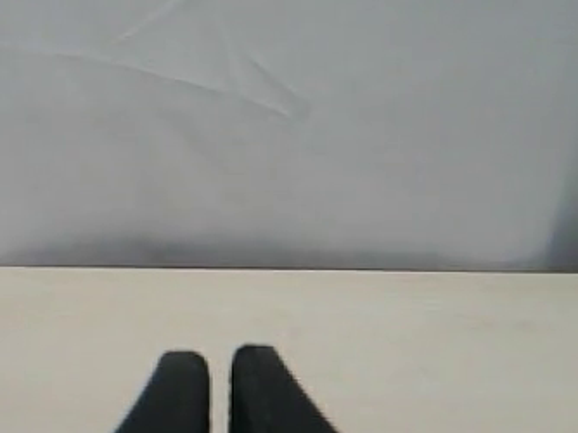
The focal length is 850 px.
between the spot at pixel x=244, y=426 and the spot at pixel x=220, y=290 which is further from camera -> spot at pixel x=220, y=290
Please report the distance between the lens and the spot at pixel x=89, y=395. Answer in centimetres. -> 53.3
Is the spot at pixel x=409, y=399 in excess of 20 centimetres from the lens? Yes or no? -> Yes.
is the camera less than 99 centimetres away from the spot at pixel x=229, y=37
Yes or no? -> Yes.
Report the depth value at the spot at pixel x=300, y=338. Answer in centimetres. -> 59.2
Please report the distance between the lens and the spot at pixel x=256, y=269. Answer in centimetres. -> 67.9
